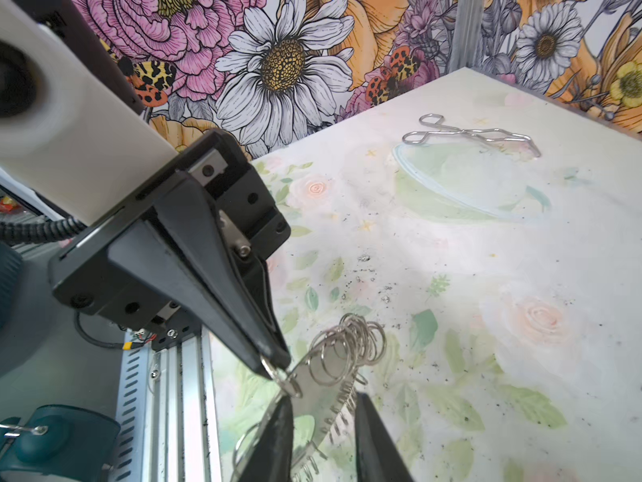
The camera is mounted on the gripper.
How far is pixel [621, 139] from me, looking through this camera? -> 16.8 inches
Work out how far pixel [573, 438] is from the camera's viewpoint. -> 9.0 inches
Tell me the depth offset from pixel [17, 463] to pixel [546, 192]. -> 6.3 inches
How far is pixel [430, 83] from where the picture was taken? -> 26.2 inches
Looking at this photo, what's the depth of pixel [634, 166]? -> 15.4 inches
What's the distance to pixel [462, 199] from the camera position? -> 16.7 inches
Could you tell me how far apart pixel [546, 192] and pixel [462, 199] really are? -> 4.5 inches
